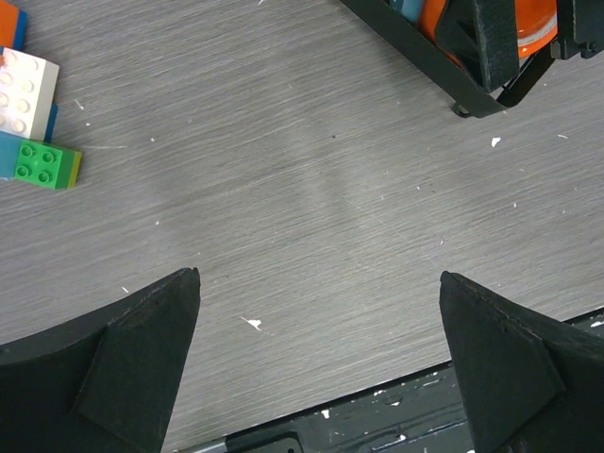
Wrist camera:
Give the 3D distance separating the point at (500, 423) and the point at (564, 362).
3.4cm
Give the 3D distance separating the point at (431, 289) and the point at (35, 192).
37.0cm
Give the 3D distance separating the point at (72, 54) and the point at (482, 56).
33.0cm
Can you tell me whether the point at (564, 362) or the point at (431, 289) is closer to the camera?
the point at (564, 362)
